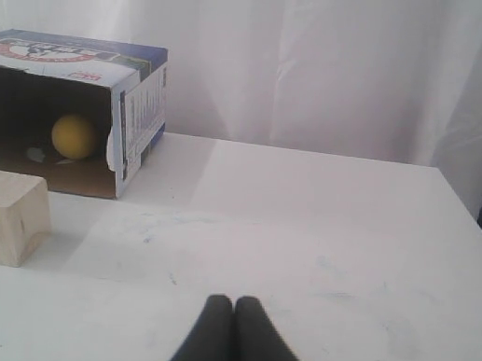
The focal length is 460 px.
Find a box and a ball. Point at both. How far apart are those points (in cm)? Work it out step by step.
Box: pixel (5, 84), depth ≈ 65.2 cm
Ball: pixel (74, 131), depth ≈ 57.8 cm
Difference in the image plane ≈ 14.3 cm
Depth difference = 65.2 - 57.8 = 7.4 cm
Straight-line distance = sqrt(difference in the image plane^2 + depth difference^2) = sqrt(14.3^2 + 7.4^2) = 16.1 cm
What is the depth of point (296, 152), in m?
0.716
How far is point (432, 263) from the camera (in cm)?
49.1
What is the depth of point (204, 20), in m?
0.693
